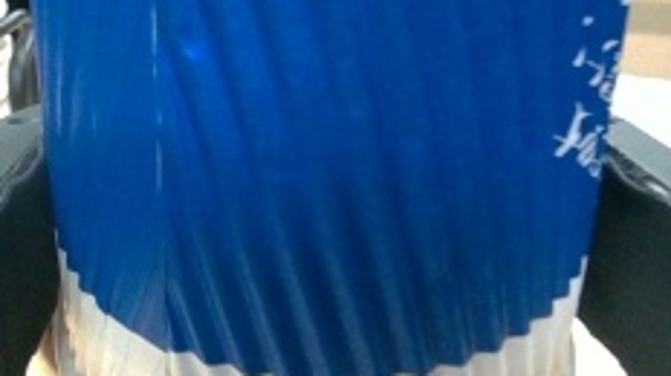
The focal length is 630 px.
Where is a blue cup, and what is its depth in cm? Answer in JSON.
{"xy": [322, 79], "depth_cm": 5.1}
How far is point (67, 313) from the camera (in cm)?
7.5
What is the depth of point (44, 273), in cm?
8.0
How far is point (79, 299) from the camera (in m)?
0.071
